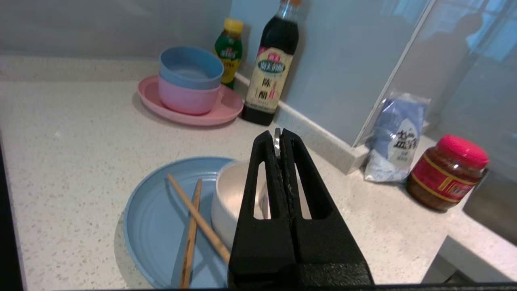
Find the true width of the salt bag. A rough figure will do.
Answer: 76 mm.
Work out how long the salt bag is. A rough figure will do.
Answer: 160 mm.
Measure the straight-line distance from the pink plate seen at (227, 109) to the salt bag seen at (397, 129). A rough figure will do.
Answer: 321 mm.
